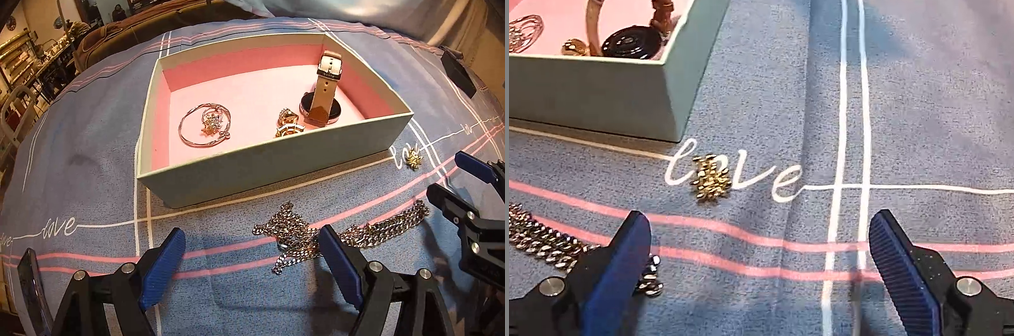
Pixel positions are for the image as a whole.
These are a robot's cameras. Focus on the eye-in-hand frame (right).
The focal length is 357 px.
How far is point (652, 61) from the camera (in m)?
0.130
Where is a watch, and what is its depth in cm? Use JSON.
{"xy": [593, 15], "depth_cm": 17.0}
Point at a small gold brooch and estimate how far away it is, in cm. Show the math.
Location: (710, 182)
Edge pixels: (691, 180), (730, 177)
Apparent span = √((730 − 691)² + (180 − 177)²) = 39 px
True span ≈ 1.7 cm
Distance from the camera = focal length × true span ÷ apparent span = 357 × 1.7 ÷ 39 = 15.6 cm
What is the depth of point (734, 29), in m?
0.228
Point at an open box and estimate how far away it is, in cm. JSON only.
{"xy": [597, 88], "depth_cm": 14.4}
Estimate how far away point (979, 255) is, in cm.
13.7
